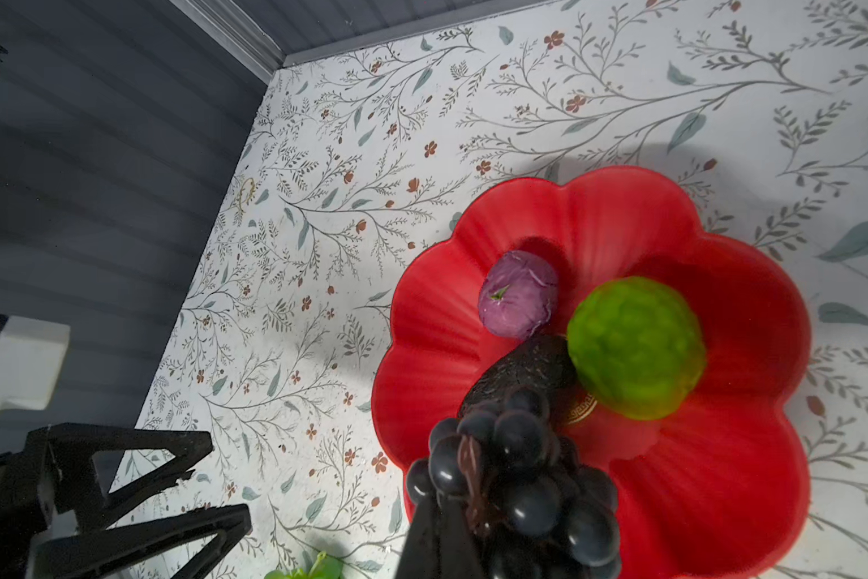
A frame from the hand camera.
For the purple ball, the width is 4.8 cm.
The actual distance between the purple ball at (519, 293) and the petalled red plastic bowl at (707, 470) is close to 13.5 cm.
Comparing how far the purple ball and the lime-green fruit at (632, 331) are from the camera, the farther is the purple ball.
